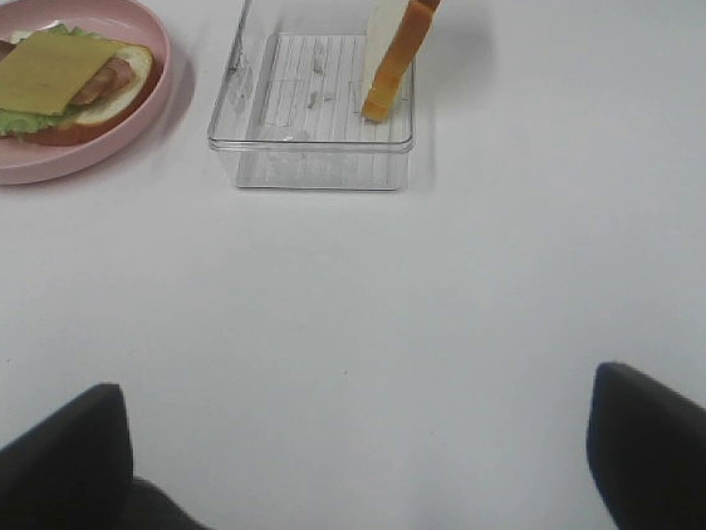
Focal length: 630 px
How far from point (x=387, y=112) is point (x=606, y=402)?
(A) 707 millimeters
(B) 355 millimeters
(B) 355 millimeters
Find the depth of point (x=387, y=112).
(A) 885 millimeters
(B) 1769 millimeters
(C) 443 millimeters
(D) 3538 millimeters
(C) 443 millimeters
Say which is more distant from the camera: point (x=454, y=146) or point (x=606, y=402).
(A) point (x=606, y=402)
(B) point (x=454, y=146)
(B) point (x=454, y=146)
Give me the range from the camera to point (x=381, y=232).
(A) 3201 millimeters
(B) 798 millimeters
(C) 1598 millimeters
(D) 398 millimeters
(D) 398 millimeters
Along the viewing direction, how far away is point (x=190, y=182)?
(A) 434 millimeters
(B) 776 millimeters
(A) 434 millimeters
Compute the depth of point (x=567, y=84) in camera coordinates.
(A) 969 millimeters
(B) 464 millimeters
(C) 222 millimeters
(B) 464 millimeters
